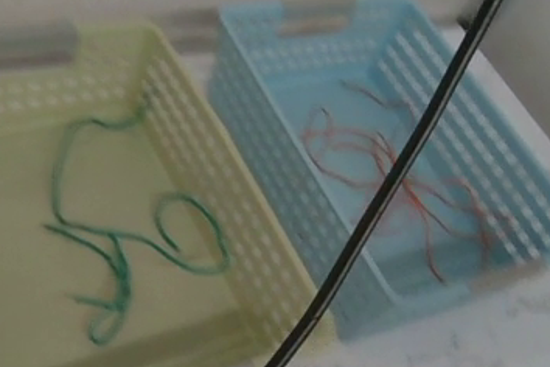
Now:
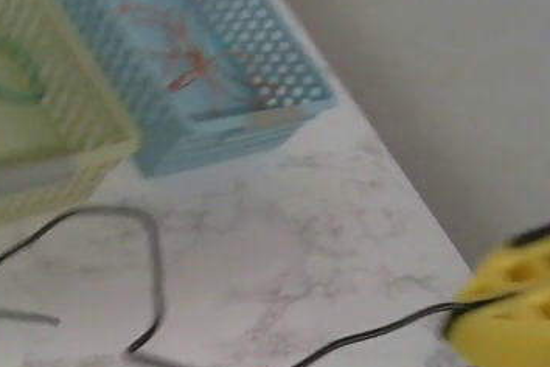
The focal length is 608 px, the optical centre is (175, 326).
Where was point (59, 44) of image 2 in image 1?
[248, 208]
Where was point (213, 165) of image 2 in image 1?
[423, 319]
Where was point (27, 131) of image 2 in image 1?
[208, 295]
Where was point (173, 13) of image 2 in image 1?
[379, 132]
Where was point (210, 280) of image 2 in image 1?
out of view
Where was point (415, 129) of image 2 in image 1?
out of view
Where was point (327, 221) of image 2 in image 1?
out of view
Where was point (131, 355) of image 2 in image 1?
out of view
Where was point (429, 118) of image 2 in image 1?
out of view
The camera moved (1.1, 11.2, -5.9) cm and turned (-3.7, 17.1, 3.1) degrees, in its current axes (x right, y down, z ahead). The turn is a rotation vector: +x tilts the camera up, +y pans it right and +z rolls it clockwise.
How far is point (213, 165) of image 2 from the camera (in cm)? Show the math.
In image 1: (423, 319)
Lens distortion: small
Corrected for the turn = (423, 319) rotated by (3.7, -17.1, -3.1) degrees = (228, 273)
Parallax in y = 273 − 165 = 108 px
Pixels from centre = 273 − 326 = -53 px
Depth = (focal length × move down − pixels from centre × move ahead) ÷ parallax = (608 × 11.2 − (-53) × (-5.9)) ÷ 108 = (6809.6 − 312.7) ÷ 108 = 6496.9 ÷ 108 = 60.2 cm
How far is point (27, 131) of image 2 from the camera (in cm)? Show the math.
In image 1: (208, 295)
Lens distortion: small
Corrected for the turn = (208, 295) rotated by (3.7, -17.1, -3.1) degrees = (20, 257)
Parallax in y = 257 − 131 = 126 px
Pixels from centre = 257 − 326 = -69 px
Depth = (focal length × move down − pixels from centre × move ahead) ÷ parallax = (608 × 11.2 − (-69) × (-5.9)) ÷ 126 = (6809.6 − 407.1) ÷ 126 = 6402.5 ÷ 126 = 50.8 cm
